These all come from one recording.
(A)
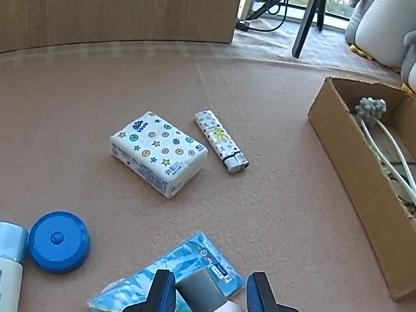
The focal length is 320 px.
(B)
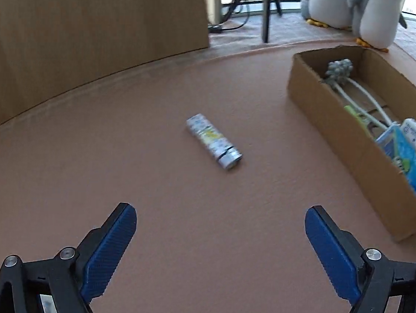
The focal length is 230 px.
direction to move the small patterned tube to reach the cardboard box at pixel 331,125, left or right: right
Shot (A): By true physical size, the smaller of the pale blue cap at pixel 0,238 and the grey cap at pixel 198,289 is the grey cap.
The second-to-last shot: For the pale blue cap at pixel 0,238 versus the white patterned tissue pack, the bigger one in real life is the white patterned tissue pack.
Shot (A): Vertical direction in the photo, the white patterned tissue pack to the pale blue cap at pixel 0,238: down.
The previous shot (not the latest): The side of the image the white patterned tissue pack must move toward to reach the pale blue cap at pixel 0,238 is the left.
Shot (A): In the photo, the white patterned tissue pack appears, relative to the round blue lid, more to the right.
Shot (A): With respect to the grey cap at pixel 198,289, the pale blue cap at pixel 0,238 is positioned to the left in the frame.
